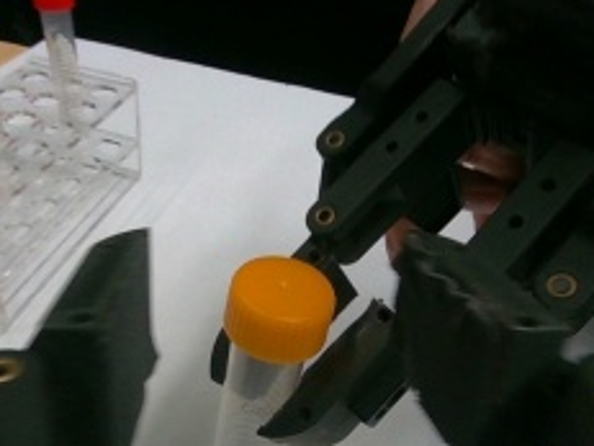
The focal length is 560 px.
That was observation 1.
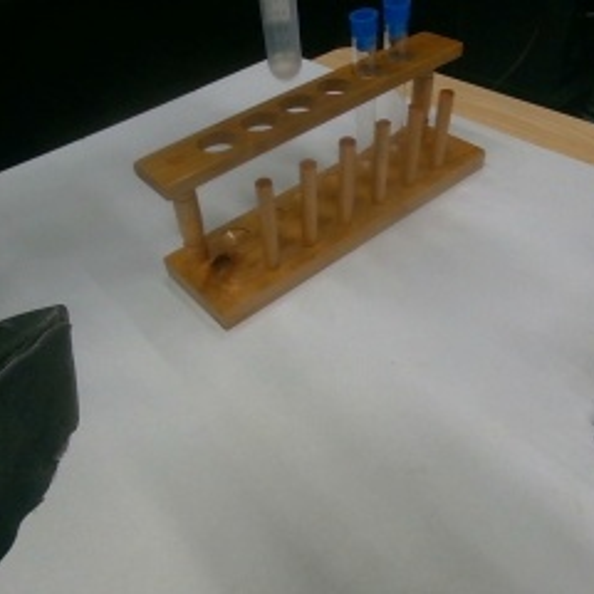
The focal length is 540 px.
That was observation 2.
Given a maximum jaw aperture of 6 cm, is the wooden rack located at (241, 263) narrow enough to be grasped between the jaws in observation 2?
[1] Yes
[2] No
2
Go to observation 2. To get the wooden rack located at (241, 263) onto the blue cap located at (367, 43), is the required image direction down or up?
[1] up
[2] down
1
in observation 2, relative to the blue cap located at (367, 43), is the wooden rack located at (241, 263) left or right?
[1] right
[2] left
2
